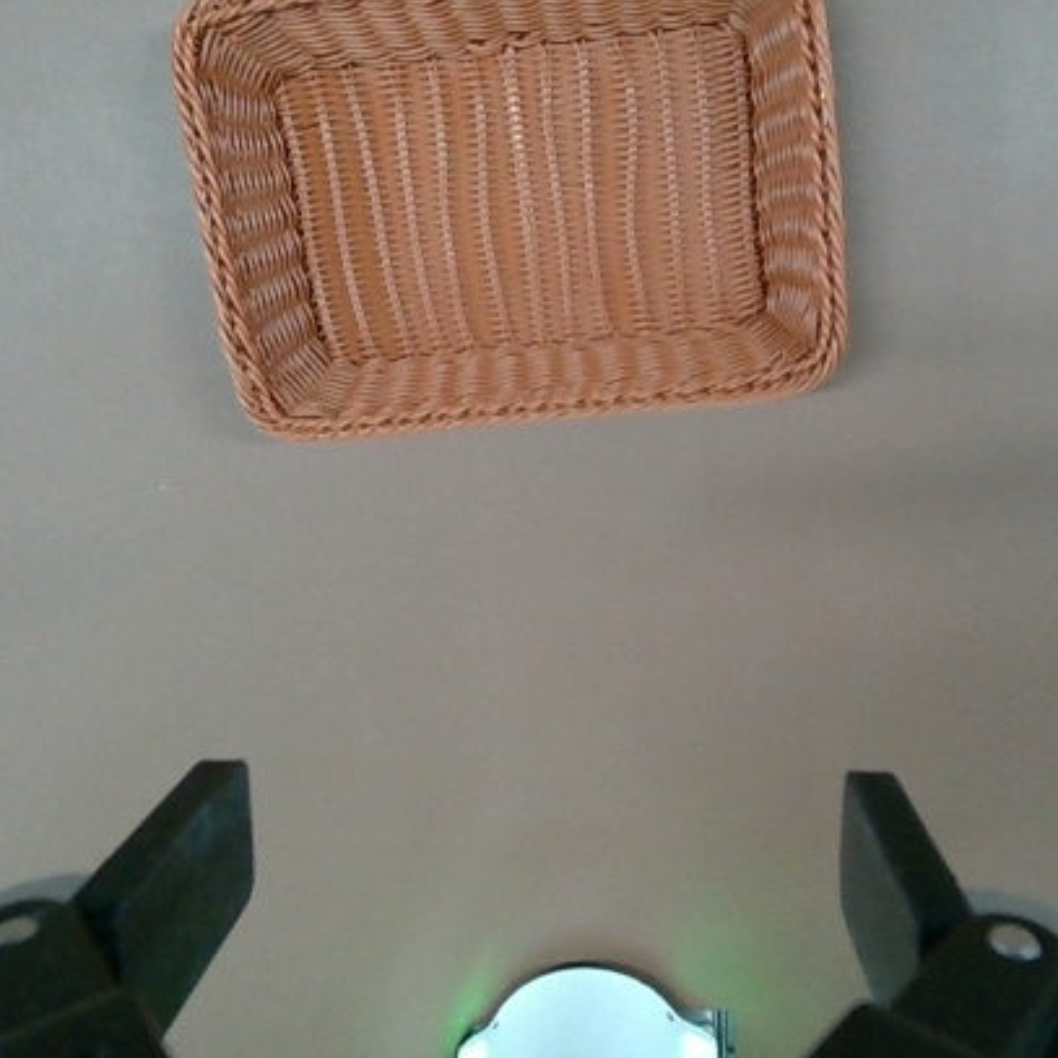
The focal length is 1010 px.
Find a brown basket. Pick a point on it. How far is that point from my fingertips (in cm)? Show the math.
Where the fingertips would meet: pixel (548, 826), depth ≈ 16.4 cm
Brown basket: pixel (508, 185), depth ≈ 59.4 cm
Ahead = object depth - fingertip depth = 59.4 - 16.4 = 43.0 cm
Right of the fingertips ≈ -5.0 cm
Down from the fingertips ≈ -21.5 cm
Total distance = √(ahead² + right² + down²) = √(43.0² + (-5.0)² + (-21.5)²) = 48.3 cm
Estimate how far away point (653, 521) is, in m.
0.646
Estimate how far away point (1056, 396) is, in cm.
62.6
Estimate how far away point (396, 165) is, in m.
0.592
